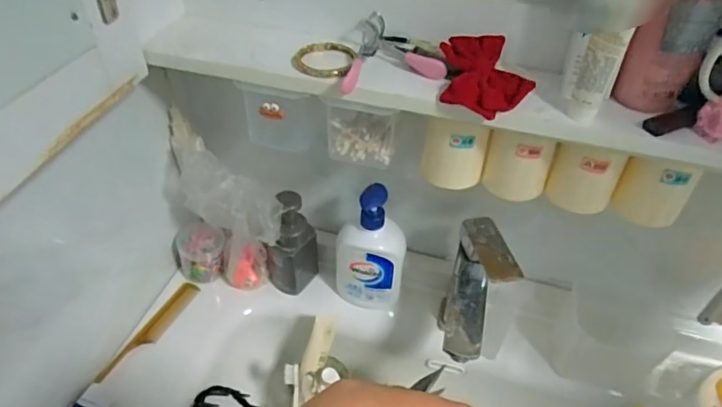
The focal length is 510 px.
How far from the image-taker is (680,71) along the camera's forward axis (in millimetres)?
424

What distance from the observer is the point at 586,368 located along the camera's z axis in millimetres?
662

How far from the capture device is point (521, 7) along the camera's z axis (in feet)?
1.574

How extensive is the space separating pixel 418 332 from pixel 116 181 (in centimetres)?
42.7

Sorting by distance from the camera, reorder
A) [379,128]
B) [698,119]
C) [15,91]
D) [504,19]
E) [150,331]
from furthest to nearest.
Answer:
[150,331]
[379,128]
[504,19]
[698,119]
[15,91]

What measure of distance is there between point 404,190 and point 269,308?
0.257 meters

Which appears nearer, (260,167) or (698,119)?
(698,119)

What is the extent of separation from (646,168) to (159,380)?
600 millimetres

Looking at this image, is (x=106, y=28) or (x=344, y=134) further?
(x=344, y=134)

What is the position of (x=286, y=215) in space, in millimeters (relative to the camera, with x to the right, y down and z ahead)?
(-93, 15, 632)

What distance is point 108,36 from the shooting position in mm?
440

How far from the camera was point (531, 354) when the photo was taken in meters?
0.673

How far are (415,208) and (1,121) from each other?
479 mm

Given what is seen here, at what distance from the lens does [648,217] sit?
0.517 metres

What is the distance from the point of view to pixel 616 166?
0.494m

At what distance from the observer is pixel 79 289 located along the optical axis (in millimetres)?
554

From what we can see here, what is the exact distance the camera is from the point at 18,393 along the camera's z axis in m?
0.505

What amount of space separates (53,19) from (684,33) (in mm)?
484

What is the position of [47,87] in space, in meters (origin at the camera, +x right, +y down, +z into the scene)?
(-0.237, -0.088, 0.383)

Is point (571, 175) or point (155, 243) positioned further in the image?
point (155, 243)

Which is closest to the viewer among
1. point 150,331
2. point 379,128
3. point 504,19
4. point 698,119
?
point 698,119

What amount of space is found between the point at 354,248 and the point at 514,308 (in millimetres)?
236

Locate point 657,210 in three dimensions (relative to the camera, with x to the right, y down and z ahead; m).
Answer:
(0.297, 0.008, 0.508)
